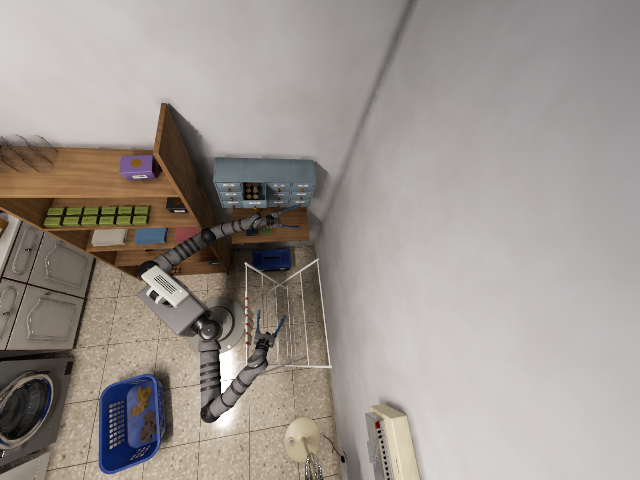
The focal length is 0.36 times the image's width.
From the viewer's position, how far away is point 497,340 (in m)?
0.605

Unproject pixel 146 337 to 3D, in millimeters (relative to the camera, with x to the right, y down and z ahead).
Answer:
(-1615, 908, 2322)

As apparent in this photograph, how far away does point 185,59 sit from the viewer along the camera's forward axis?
3.182 ft

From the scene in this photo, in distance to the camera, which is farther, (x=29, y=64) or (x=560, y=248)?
(x=29, y=64)

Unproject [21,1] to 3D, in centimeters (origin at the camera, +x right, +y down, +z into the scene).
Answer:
(-91.9, -73.4, 76.8)

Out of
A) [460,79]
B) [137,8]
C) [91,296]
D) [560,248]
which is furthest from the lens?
[91,296]

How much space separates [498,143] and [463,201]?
6.40 inches

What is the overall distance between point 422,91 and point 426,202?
0.377m

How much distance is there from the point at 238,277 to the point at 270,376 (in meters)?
1.031

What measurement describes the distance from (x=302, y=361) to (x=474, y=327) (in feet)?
6.982

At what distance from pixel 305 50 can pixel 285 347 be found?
238.5cm

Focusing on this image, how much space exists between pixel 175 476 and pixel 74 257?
2.013 m

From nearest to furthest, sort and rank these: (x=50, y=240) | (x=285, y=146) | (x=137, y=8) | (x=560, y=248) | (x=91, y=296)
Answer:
(x=560, y=248) < (x=137, y=8) < (x=285, y=146) < (x=50, y=240) < (x=91, y=296)

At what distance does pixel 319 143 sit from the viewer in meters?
1.464

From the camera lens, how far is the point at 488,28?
0.595m

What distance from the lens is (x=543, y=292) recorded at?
19.63 inches

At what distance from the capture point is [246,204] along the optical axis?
1.434 m

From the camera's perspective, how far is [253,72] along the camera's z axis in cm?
104.6

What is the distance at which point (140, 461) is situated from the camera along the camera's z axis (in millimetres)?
1791

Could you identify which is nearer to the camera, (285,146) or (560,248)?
(560,248)

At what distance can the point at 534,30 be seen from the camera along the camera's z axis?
0.496 metres

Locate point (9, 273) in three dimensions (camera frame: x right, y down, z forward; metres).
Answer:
(-2.038, 0.220, 1.637)

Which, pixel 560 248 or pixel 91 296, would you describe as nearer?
pixel 560 248
